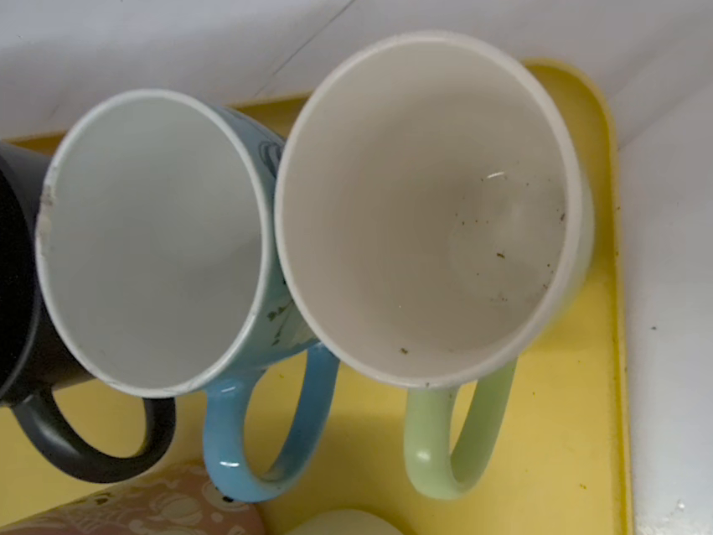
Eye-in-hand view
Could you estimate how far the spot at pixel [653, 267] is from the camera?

20.4 cm

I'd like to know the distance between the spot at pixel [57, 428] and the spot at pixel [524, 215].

18.0 cm

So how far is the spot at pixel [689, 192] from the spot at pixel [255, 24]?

21.4 cm

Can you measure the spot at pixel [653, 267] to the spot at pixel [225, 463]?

16.7 cm

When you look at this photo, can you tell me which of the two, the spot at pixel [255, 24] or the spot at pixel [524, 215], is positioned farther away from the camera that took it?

the spot at pixel [255, 24]

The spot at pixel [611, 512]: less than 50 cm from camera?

yep

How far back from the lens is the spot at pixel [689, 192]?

19.8 cm

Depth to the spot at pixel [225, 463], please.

18.8 cm

